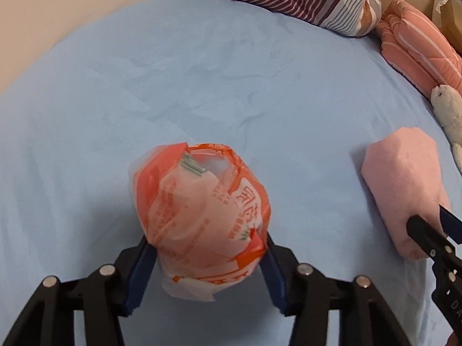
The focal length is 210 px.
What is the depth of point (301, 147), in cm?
17.3
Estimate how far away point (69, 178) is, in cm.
15.2
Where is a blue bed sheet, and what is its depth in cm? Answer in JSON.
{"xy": [172, 94], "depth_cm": 19.9}
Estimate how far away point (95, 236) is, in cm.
13.2
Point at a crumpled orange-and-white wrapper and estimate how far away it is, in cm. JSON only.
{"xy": [202, 215], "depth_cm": 8.8}
